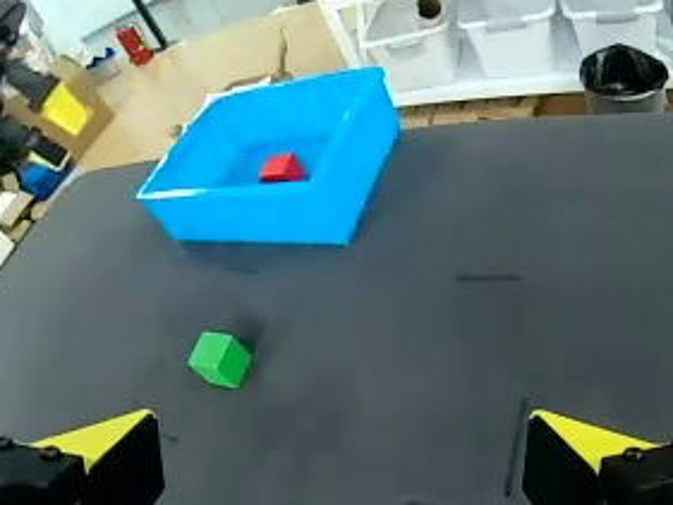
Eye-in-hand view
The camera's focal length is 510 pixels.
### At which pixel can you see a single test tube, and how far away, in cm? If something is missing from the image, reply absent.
absent

### what is distance of the box at [204, 209] to the camera
Use cm. If something is missing from the image, reply absent.
45.3

